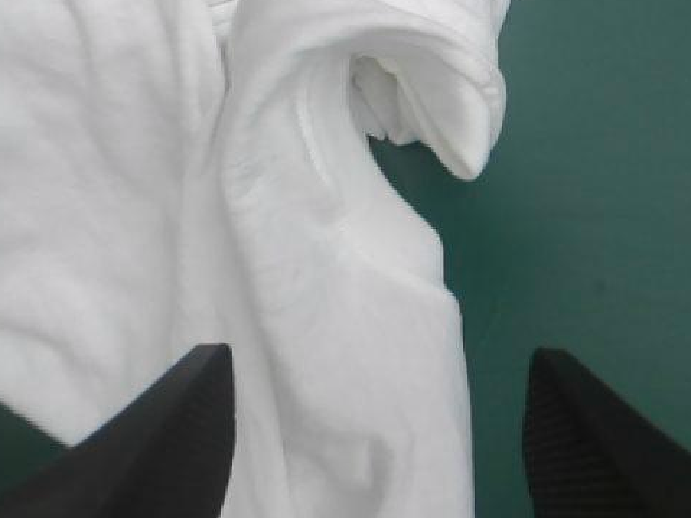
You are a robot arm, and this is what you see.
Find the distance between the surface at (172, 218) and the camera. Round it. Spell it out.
Twenty-five centimetres.
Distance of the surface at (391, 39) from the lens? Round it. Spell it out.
Nineteen centimetres.
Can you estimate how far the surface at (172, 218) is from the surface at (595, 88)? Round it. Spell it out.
Fifteen centimetres.
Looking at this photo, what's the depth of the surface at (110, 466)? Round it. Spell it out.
Eight centimetres.
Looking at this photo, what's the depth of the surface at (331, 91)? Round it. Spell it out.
Twenty-two centimetres.
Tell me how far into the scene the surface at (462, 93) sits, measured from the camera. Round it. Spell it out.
Twenty centimetres.
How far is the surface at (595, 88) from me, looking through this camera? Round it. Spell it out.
Twenty-three centimetres.
